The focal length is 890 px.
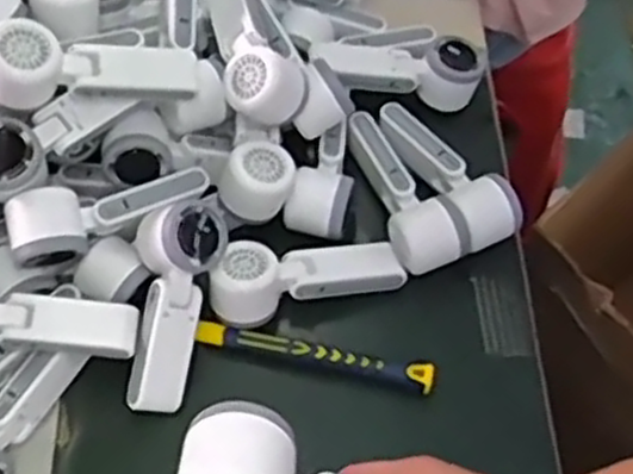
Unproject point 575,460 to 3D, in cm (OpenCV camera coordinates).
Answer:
(29.6, 25.6, 102.2)

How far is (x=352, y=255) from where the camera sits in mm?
782

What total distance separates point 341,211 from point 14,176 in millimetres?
276

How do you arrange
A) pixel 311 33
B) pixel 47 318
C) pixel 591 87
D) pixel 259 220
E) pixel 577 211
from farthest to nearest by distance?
pixel 591 87, pixel 577 211, pixel 311 33, pixel 259 220, pixel 47 318

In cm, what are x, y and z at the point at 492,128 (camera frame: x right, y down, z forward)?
(17.5, -10.8, 88.7)

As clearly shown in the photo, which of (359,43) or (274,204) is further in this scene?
(359,43)

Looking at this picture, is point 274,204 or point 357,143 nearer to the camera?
point 274,204

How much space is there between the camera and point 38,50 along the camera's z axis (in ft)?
2.260

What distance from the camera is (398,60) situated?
0.866m

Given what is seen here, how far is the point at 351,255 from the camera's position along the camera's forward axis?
783 millimetres

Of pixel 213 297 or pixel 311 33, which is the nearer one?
pixel 213 297

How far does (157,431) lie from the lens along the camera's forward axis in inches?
28.50

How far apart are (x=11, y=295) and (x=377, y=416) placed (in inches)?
12.10

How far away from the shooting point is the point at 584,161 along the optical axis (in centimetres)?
181.2

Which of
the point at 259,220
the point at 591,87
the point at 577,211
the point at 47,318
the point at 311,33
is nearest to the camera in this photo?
the point at 47,318

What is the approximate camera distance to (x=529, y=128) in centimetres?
134.7

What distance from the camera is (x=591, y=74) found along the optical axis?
1840 millimetres

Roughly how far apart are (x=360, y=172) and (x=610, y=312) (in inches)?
12.76

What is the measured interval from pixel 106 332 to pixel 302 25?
363mm

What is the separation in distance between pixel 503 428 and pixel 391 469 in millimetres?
283

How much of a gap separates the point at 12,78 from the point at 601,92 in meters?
1.443

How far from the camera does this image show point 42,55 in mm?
691

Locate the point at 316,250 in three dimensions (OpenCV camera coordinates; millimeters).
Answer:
(0, 12, 776)
